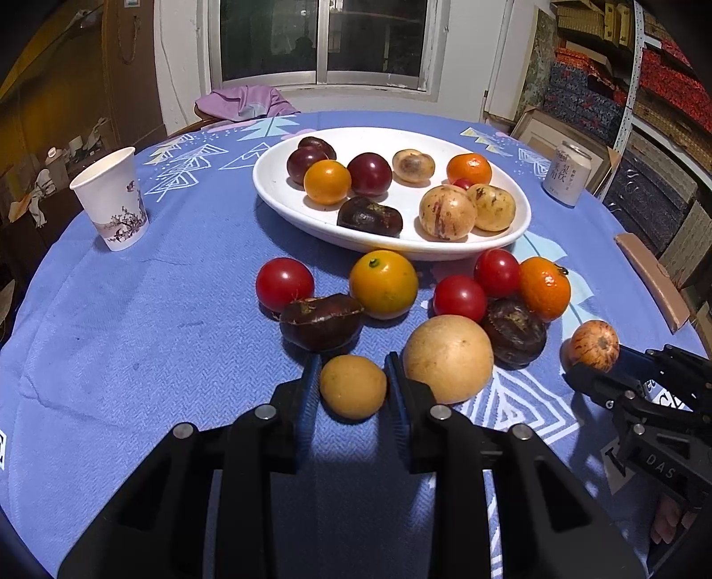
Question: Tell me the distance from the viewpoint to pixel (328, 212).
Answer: Approx. 21.3 centimeters

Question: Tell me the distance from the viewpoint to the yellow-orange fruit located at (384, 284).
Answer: Approx. 13.4 centimeters

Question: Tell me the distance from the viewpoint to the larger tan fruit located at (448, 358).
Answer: Approx. 11.0 centimeters

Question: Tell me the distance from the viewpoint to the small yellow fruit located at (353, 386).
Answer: Approx. 10.2 centimeters

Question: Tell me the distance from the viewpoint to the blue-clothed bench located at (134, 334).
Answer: Approx. 13.5 centimeters

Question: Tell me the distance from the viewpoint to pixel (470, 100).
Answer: Approx. 110.2 centimeters

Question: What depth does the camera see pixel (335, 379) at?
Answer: Approx. 10.5 centimeters

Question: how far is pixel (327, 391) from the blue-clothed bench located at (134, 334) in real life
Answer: Approx. 13.6 centimeters

